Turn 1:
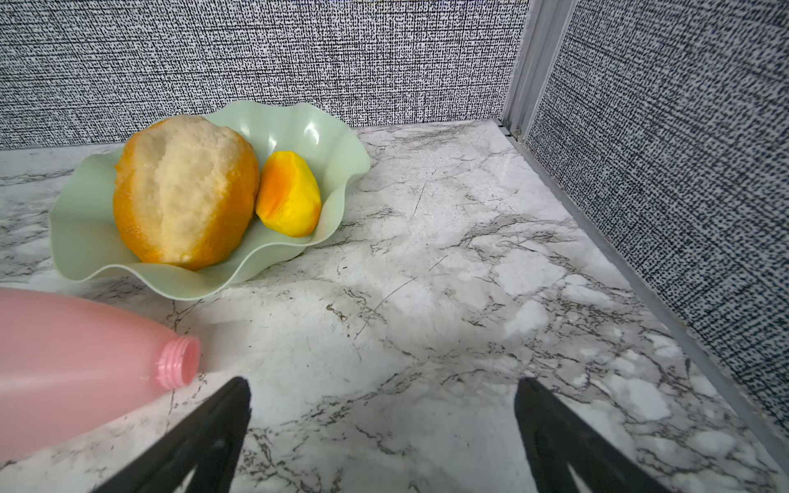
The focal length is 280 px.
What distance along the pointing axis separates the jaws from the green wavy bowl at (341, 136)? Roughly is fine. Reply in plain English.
Along the gripper's pointing direction, the green wavy bowl at (341, 136) lies ahead of the fingertips by 8 inches.
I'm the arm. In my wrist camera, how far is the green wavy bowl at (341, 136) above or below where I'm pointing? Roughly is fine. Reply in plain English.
In the wrist view, the vertical jog that puts the tool tip in line with the green wavy bowl at (341, 136) is 2 inches up.
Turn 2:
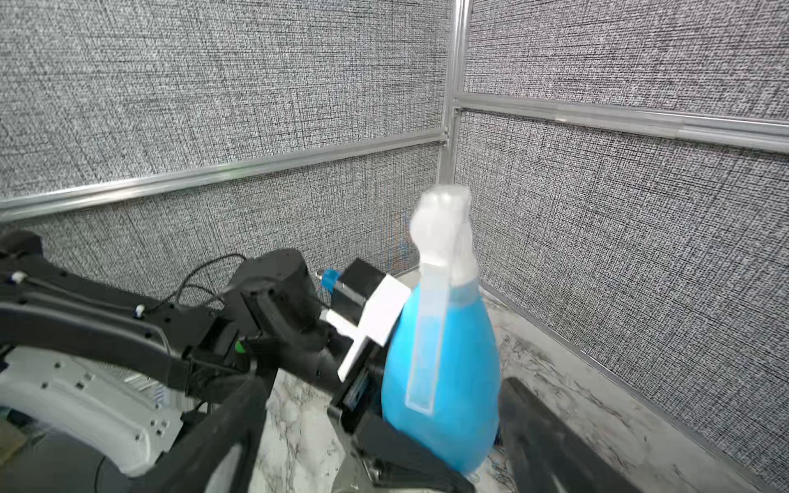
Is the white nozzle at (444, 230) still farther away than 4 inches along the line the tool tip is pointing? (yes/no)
No.
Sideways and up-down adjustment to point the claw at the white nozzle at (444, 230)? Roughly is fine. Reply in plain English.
To point right at the white nozzle at (444, 230), I need to shift 1 inch right and 1 inch up.
